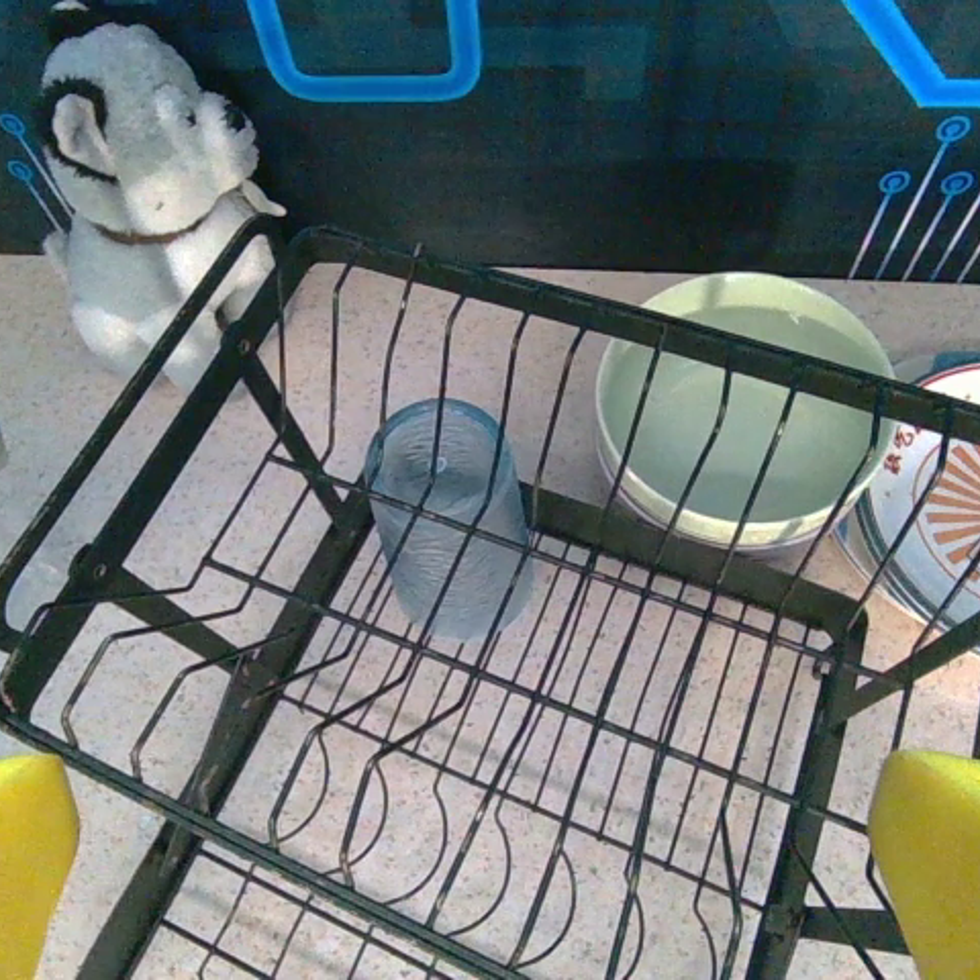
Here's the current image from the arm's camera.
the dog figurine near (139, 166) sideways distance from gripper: 18 centimetres to the left
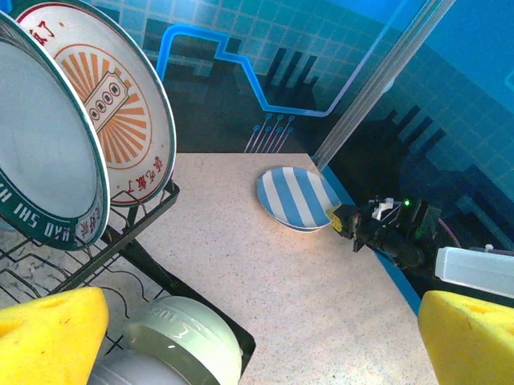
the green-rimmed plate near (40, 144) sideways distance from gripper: 18 centimetres to the left
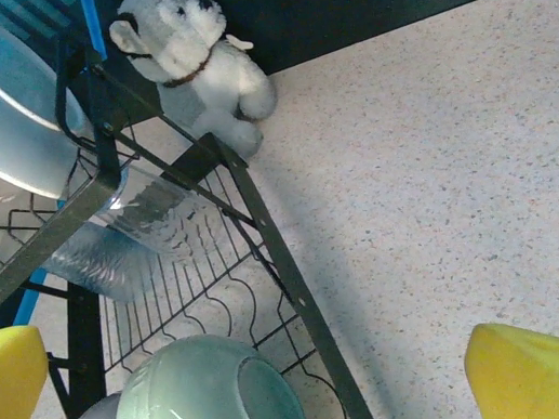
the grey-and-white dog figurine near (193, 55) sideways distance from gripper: 6 centimetres to the left
